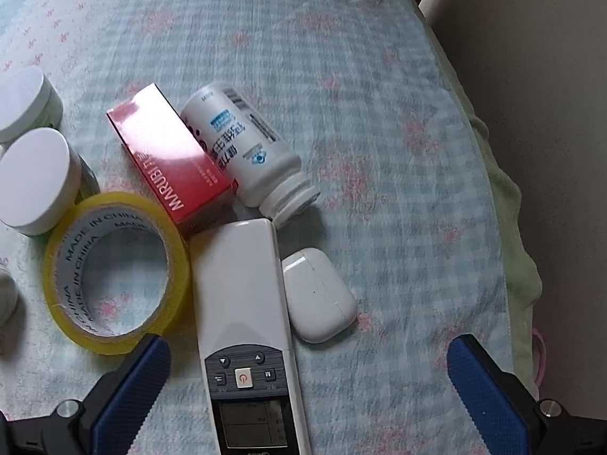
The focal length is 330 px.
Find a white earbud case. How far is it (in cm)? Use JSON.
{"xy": [318, 294], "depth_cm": 21.2}
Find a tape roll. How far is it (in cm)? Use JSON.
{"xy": [114, 272], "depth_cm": 20.4}
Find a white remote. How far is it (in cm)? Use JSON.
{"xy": [250, 350], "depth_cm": 18.6}
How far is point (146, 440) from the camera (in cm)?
17.6
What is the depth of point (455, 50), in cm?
61.1
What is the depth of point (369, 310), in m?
0.23
